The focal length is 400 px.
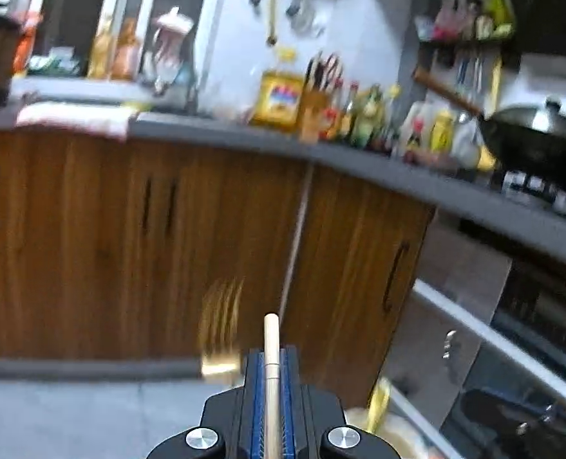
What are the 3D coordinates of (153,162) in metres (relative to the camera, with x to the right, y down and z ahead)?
(-0.314, -0.167, 0.927)

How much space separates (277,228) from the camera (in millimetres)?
1124

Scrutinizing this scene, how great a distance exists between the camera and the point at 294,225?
1.143 metres

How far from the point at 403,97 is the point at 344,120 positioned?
0.993ft

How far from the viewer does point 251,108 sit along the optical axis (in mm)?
1437

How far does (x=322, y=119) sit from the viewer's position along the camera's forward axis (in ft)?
4.574

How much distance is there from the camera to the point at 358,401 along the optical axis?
2.727 ft

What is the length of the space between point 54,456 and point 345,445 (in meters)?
1.022

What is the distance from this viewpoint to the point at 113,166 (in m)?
0.887

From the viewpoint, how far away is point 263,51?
1.467 m

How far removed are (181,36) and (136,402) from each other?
1149 millimetres

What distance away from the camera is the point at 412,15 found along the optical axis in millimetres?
1380

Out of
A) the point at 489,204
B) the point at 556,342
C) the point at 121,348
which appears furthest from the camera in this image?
the point at 121,348

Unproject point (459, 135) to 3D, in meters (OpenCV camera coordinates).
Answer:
(0.614, -0.339, 1.268)

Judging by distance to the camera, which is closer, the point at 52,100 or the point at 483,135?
the point at 483,135

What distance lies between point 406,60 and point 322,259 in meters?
0.936

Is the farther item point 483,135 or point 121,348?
point 121,348
